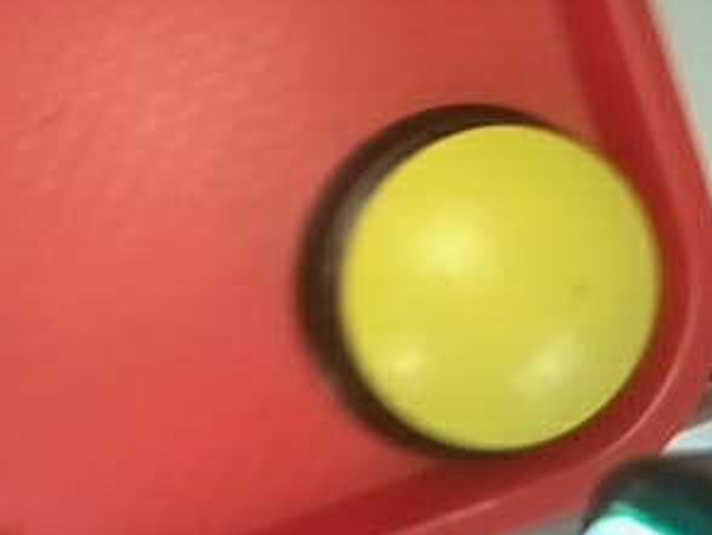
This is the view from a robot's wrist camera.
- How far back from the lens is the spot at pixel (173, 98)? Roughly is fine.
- 200mm
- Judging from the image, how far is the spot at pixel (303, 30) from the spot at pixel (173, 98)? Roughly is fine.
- 37mm
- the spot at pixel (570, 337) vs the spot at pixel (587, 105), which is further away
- the spot at pixel (587, 105)
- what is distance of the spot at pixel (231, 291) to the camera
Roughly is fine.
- 202mm
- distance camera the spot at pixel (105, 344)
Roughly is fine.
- 197mm
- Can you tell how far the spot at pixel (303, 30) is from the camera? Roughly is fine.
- 204mm
